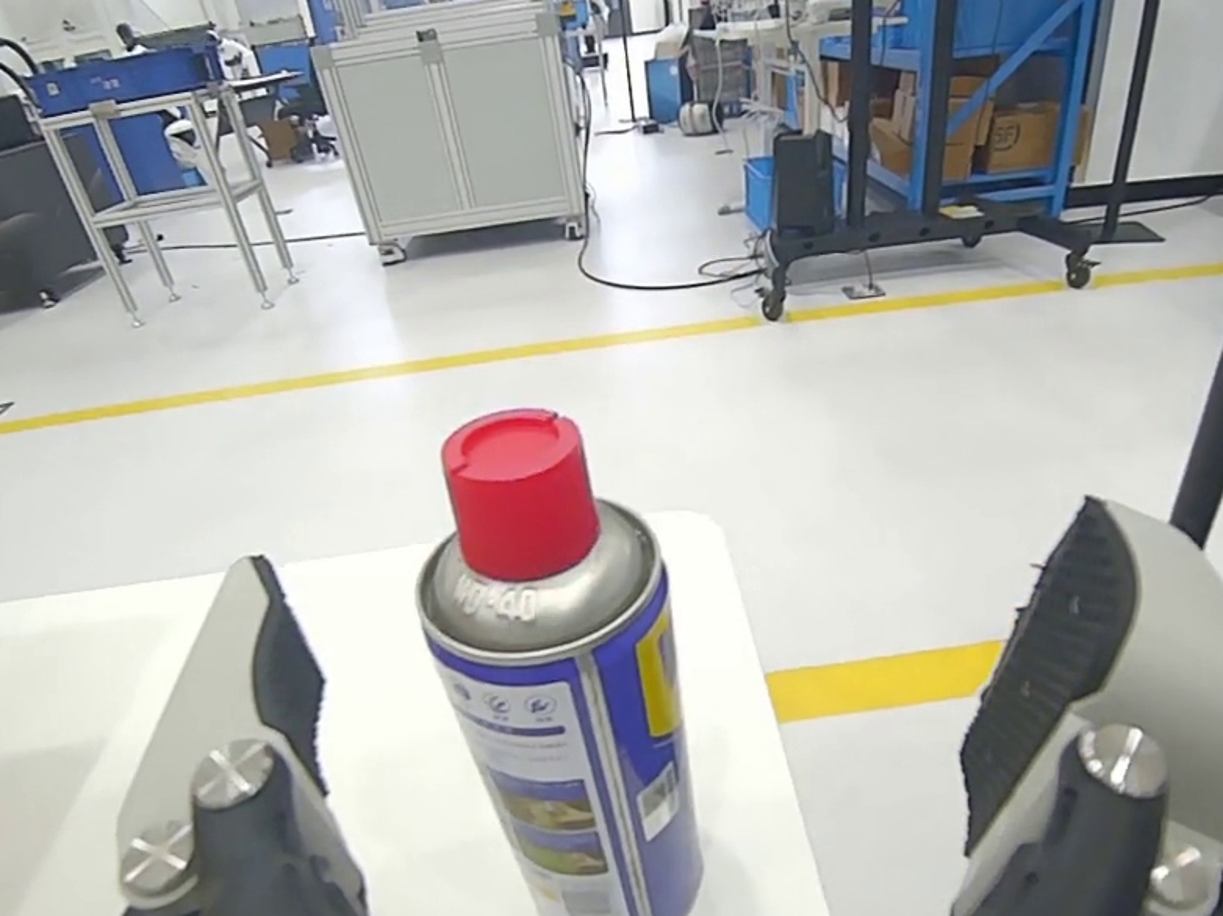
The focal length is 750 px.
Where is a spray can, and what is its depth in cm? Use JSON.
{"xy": [559, 719], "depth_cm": 17.7}
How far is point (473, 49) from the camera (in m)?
3.272
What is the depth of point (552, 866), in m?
0.218
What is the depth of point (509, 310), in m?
2.703
